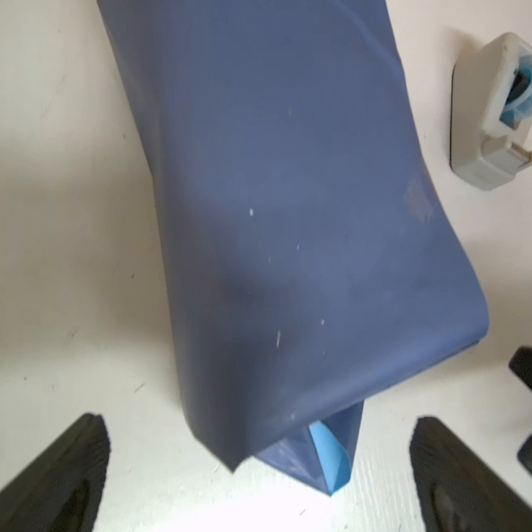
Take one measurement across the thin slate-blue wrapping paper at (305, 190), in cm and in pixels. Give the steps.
Real size ≈ 14.3 cm
Endpoints: (158, 222), (424, 166)
Size in the image = sqrt((424 - 158)^2 + (222 - 166)^2) = 272 px
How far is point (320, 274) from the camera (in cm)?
15.8
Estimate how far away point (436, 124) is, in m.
0.324
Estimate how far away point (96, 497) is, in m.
0.089
